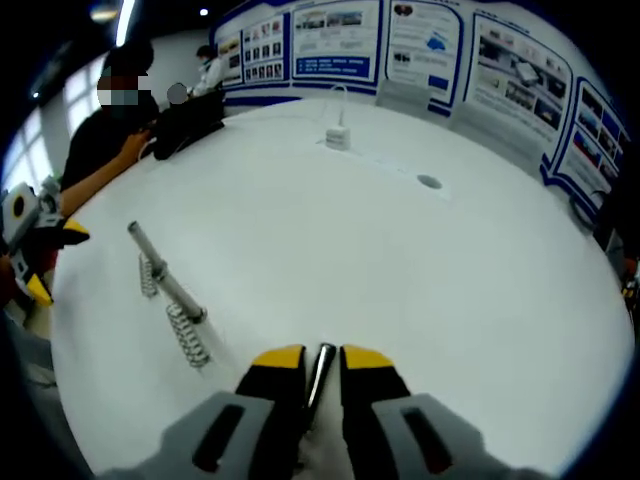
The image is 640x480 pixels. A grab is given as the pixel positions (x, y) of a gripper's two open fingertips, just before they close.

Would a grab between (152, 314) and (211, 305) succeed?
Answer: Yes

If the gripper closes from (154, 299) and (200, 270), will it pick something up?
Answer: Yes

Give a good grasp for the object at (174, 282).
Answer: [[165, 334], [180, 267]]

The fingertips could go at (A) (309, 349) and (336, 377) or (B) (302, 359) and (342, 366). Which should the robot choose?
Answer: B

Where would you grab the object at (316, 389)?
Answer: [[295, 360], [348, 371]]

